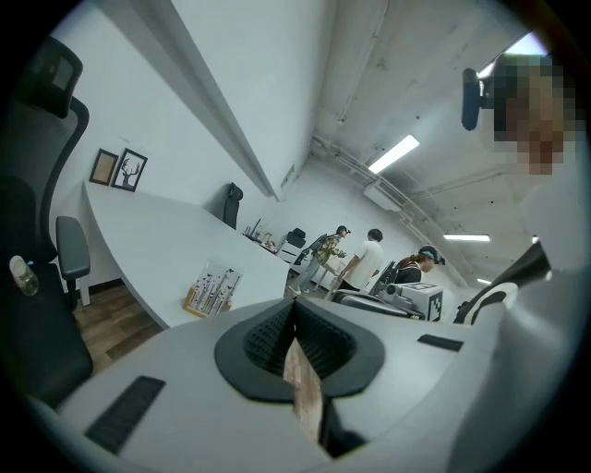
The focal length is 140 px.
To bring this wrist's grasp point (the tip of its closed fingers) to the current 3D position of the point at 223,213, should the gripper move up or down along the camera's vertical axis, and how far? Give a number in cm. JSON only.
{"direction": "up", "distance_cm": 23.8}

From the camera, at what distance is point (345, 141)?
246.9 centimetres

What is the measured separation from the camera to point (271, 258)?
1.016 metres

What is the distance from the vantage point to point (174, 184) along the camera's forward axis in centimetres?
74.3

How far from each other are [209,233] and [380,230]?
379.2 cm

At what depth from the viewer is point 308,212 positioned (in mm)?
3368

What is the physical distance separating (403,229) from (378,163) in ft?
7.778

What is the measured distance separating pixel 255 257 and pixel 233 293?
0.572 meters

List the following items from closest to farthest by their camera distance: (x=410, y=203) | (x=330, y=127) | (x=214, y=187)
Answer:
(x=214, y=187) → (x=330, y=127) → (x=410, y=203)

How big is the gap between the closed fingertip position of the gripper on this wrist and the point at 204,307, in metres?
0.269

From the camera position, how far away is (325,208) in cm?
335.7

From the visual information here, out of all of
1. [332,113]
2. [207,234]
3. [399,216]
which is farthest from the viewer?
[399,216]

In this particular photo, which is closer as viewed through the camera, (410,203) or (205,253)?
(205,253)

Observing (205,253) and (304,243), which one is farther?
(304,243)

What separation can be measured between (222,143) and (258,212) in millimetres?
1836

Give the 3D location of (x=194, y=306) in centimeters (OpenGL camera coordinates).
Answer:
(-21.4, -15.6, -23.8)

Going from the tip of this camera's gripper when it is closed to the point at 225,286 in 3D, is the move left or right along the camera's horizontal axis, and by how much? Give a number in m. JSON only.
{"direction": "left", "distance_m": 0.158}

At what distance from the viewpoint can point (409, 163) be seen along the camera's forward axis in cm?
203.2

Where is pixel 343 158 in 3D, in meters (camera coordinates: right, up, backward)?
(1.075, 1.672, -2.789)

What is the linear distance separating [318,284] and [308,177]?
2.578 m

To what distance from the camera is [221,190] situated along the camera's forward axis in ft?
4.258

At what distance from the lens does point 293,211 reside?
337.6 centimetres

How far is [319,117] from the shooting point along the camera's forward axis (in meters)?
2.056

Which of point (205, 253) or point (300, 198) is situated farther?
point (300, 198)

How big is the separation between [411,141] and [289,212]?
8.978ft

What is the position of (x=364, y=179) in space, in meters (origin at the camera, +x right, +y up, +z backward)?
(1.774, 1.373, -3.206)

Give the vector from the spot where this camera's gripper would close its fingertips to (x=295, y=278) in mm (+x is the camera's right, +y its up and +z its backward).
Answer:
(-2, -962, -2919)
